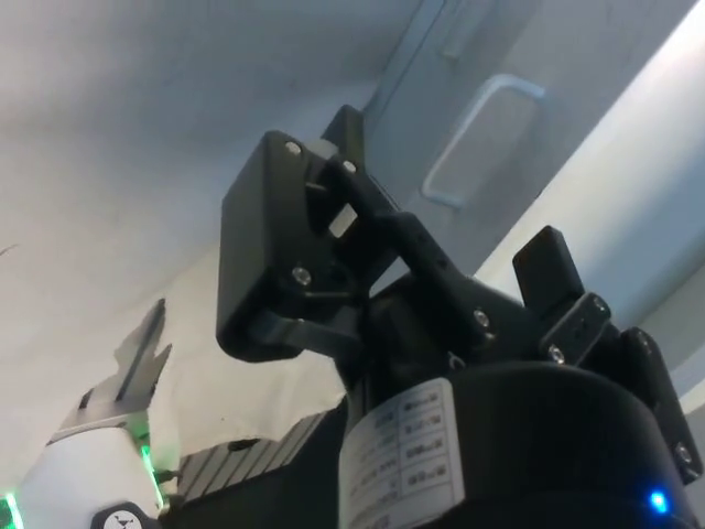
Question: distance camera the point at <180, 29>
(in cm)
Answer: 43.6 cm.

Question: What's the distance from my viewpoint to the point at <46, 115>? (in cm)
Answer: 42.9 cm.

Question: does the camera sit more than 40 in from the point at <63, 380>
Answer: No.

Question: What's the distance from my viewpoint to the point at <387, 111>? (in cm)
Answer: 56.9 cm.

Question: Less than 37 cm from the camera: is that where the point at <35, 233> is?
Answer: No.

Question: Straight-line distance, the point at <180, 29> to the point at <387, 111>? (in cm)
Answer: 19.4 cm.

